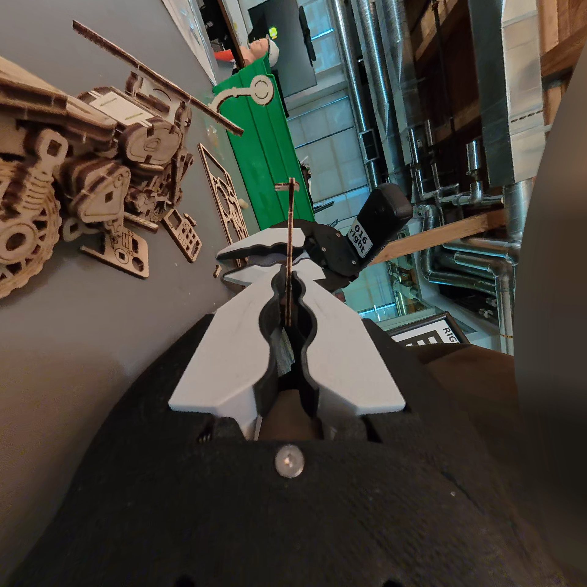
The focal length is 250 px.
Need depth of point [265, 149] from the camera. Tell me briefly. Point [265, 149] sits 41.8 cm from the camera.
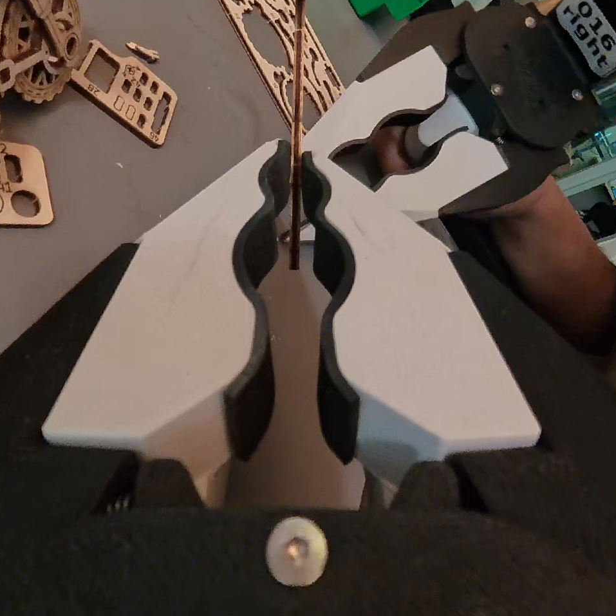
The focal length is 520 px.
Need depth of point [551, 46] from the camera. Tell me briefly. Point [551, 46] sits 22.2 cm from the camera.
